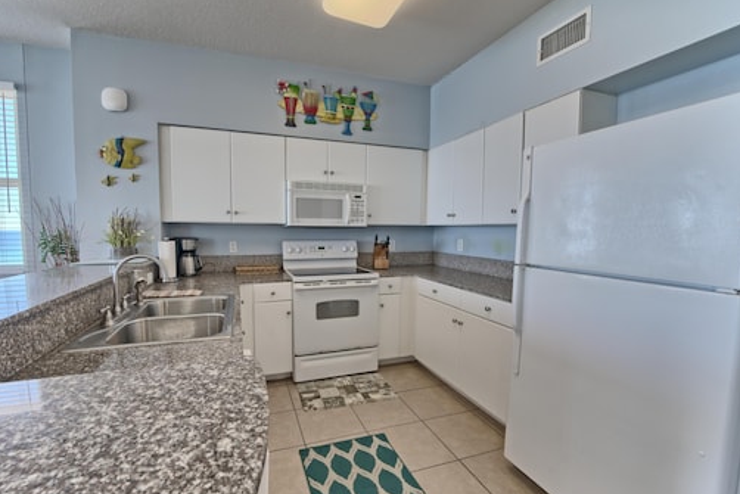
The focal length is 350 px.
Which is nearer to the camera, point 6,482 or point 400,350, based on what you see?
point 6,482

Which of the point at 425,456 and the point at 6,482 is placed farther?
the point at 425,456

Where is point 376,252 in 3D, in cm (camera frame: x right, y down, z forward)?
(5, 6, 346)

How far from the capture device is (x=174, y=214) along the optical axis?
2.69 meters

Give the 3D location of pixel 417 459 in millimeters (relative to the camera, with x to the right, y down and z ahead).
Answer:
(257, 1181, 1942)

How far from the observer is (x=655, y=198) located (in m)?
1.25

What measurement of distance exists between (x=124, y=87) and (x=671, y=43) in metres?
3.26

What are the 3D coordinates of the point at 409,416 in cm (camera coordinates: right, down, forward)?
(25, 115, 236)

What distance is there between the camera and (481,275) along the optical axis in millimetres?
3088

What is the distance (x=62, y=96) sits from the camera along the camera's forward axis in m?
2.73

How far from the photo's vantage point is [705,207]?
45.0 inches

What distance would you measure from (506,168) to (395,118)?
4.23ft

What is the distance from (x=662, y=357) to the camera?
48.1 inches

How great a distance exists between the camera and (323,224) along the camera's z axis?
304 centimetres

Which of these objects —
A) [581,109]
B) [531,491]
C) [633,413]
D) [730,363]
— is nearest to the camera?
[730,363]

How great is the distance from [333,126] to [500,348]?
7.34 ft

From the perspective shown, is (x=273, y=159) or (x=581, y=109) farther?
(x=273, y=159)

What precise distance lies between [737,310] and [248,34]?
2.94 meters

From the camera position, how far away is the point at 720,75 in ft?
5.92

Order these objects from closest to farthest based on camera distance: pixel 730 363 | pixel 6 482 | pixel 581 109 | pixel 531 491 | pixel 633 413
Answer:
pixel 6 482
pixel 730 363
pixel 633 413
pixel 531 491
pixel 581 109

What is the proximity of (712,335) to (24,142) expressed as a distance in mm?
4216

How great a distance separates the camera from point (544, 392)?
160 centimetres

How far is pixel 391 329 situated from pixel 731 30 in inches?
101
